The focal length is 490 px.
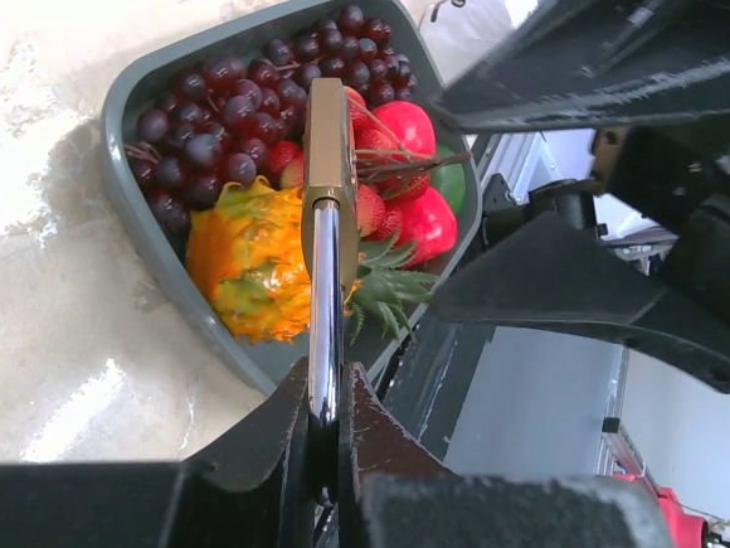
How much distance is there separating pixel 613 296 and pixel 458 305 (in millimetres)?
61

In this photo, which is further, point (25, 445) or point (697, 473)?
point (697, 473)

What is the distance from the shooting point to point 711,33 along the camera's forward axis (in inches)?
4.89

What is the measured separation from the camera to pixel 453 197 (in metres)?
0.491

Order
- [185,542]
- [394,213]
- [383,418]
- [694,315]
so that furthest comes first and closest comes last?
[394,213], [694,315], [383,418], [185,542]

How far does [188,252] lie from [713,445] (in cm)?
194.6

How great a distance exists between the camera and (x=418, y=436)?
48.2cm

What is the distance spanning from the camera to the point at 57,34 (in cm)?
29.2

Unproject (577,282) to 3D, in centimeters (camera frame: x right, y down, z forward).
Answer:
(8.5, 0.4, 19.8)

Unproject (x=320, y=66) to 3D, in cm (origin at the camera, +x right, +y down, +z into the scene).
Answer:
(-3.7, -17.3, 41.0)

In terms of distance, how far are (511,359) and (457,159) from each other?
0.373 metres

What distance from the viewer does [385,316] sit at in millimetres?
377

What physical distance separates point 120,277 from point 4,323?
0.065 meters

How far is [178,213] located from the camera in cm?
29.3

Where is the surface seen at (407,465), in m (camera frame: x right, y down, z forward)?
(0.006, 0.028, 0.071)

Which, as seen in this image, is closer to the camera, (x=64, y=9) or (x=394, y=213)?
(x=64, y=9)

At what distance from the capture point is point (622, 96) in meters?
0.117

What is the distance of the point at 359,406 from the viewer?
10.0cm

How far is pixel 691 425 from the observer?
1706 millimetres

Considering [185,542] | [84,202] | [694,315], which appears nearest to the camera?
[185,542]

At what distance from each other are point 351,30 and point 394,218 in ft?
0.545

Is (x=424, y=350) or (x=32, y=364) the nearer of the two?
(x=32, y=364)

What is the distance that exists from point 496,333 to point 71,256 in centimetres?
48.8
